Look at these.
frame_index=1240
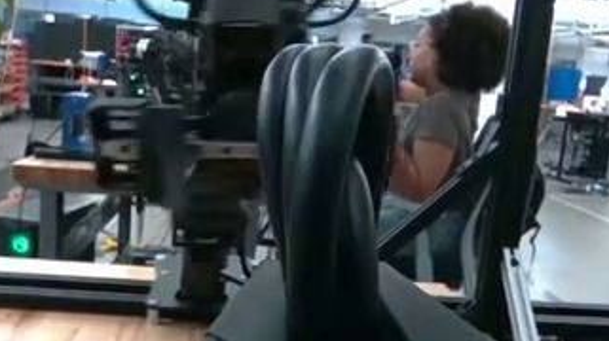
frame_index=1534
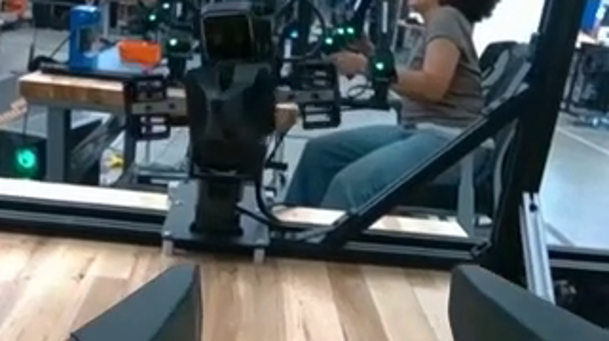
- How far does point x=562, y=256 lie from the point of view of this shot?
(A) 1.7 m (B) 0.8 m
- B
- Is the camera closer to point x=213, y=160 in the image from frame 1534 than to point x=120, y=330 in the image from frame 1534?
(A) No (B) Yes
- A
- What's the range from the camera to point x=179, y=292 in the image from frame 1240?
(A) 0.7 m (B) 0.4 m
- A
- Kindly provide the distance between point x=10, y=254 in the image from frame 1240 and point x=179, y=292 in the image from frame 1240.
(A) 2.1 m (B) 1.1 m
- A
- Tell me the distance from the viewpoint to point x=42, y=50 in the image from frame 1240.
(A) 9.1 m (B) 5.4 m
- B
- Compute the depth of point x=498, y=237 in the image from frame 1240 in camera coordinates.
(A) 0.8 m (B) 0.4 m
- A
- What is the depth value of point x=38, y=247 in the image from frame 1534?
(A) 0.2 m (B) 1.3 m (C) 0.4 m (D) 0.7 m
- D
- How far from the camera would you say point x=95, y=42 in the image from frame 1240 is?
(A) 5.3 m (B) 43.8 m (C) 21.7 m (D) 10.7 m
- A
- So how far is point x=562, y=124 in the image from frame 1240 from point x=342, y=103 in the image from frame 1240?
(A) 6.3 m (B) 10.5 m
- A
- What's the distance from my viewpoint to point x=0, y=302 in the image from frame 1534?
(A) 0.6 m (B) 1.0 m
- A
